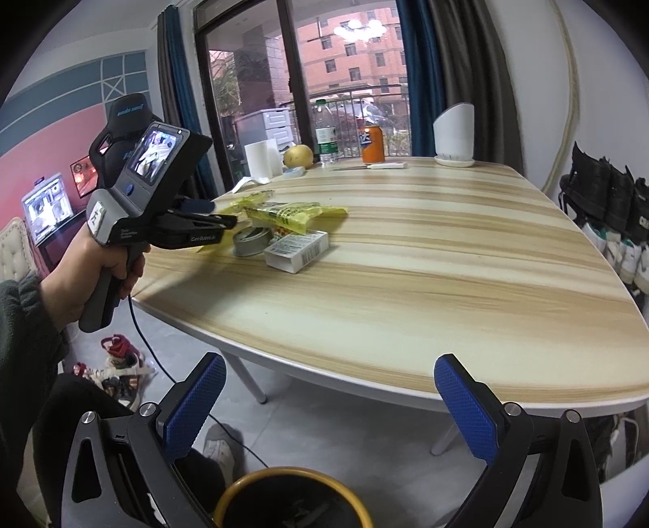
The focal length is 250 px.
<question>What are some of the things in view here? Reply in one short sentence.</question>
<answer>There is a table with a can, a bottle, a roll of tape, a small white box, yellow packaging and a round yellow fruit, plus shoes, curtains and a hand holding a device.</answer>
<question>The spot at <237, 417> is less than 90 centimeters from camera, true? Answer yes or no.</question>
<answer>yes</answer>
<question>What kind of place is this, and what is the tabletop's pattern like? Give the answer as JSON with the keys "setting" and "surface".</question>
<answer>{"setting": "a room in a home, by a window", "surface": "light tabletop with a striped wood-grain pattern"}</answer>
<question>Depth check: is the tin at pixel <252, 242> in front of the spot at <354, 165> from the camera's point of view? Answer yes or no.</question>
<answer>yes</answer>
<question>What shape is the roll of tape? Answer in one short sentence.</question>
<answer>The roll of tape is ring-shaped, with a hole in the middle.</answer>
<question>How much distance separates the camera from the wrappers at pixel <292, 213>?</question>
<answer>about 24.7 centimeters</answer>
